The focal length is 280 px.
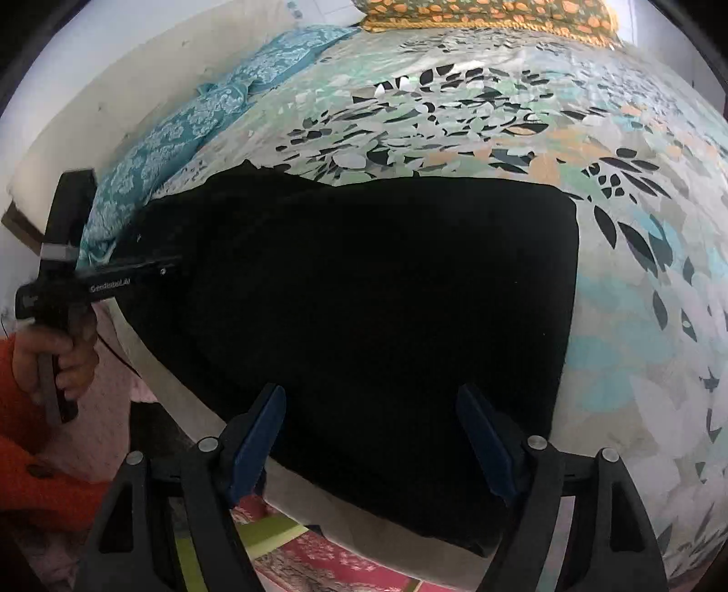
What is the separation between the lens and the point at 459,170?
0.193 meters

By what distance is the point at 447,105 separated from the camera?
0.877 ft

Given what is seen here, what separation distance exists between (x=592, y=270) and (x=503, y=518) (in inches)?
5.44

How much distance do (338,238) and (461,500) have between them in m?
0.158

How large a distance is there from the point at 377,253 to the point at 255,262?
0.307 ft

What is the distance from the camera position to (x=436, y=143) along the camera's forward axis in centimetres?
22.9

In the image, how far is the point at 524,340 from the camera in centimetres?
11.4

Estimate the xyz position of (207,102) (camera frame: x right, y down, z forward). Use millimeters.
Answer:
(-485, -637, 563)

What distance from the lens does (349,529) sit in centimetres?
11.2

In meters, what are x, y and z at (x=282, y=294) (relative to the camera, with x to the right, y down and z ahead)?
(-0.053, -0.011, 0.169)

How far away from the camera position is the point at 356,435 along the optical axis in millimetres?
121

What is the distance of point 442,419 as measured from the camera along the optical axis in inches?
4.44

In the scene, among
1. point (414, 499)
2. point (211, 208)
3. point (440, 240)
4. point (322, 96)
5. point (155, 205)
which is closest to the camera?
point (414, 499)

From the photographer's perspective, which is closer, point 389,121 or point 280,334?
point 280,334

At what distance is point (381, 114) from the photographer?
0.305 metres

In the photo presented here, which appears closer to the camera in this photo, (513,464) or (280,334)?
(513,464)

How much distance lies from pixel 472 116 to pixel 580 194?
0.165 metres

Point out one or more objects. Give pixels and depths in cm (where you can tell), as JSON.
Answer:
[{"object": "pants", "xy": [364, 296], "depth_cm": 15.0}, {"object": "orange-flowered pillow", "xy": [492, 14]}, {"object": "teal patterned cloth", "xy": [181, 136], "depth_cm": 54.2}]
